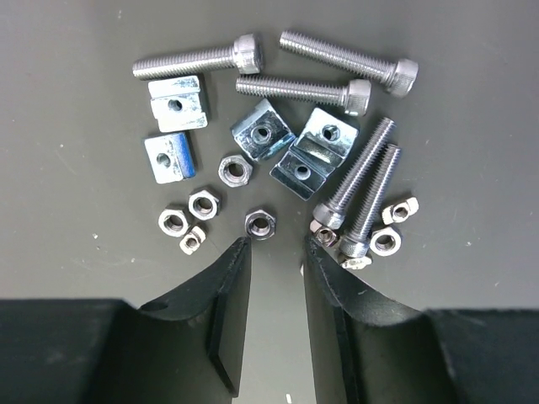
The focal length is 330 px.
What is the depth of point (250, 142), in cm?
12.7
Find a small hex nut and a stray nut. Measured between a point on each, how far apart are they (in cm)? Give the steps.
Small hex nut: at (261, 223), depth ~ 14.9 cm
Stray nut: at (195, 237), depth ~ 15.0 cm
Offset in the image plane ~ 3.1 cm
Depth offset = 15.0 - 14.9 = 0.1 cm
Distance = sqrt(offset in the image plane**2 + depth offset**2) = sqrt(3.1**2 + 0.1**2) = 3.1 cm
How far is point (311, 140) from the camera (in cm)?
12.3
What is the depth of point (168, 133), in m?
0.14
